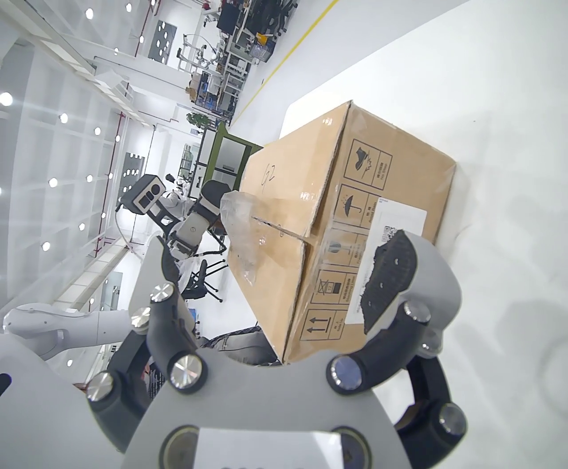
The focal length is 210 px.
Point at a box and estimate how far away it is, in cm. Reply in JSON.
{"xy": [348, 180], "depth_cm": 17.4}
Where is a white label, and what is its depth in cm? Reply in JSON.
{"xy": [219, 448], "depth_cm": 4.1}
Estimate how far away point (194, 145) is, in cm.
572.3
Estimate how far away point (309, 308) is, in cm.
18.9
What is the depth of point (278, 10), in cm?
293.9
